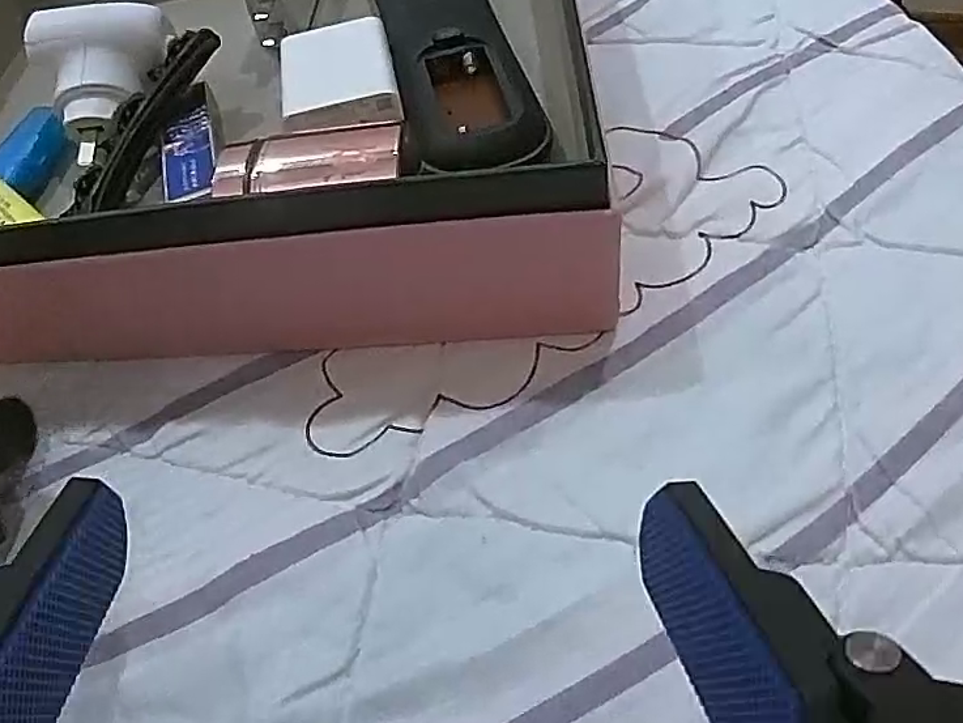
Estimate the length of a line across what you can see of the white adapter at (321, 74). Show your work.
Real span ≈ 4.0 cm
Endpoints: (281, 79), (393, 66)
Span in the image = √((393 − 281)² + (79 − 66)²) = 113 px
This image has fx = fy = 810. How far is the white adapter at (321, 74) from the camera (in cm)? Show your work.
Distance = focal length × real span ÷ span in the image = 810 × 4.0 ÷ 113 = 28.7 cm
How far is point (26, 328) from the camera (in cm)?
23.4
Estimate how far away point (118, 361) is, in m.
0.243
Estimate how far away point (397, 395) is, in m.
0.216
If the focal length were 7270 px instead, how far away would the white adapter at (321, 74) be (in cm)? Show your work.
Distance = focal length × real span ÷ span in the image = 7270 × 4.0 ÷ 113 = 257.3 cm
